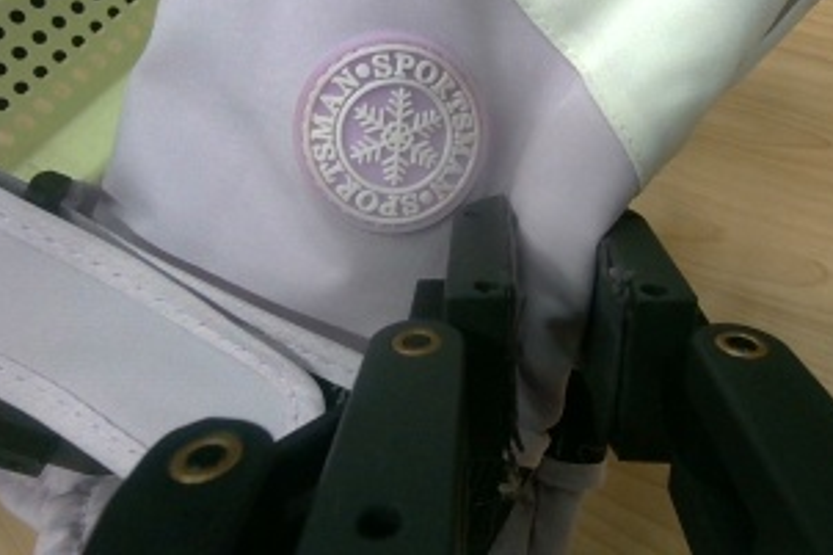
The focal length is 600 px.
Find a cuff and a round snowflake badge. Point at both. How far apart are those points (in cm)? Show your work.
Cuff: at (550, 349), depth ≈ 9.5 cm
Round snowflake badge: at (395, 136), depth ≈ 9.1 cm
Difference across the image ≈ 4.1 cm
Depth difference = 9.5 - 9.1 = 0.4 cm
Distance = √(difference across the image² + depth difference²) = √(4.1² + 0.4²) = 4.1 cm
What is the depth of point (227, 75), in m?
0.091
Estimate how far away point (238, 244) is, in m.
0.094
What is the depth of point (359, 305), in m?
0.096
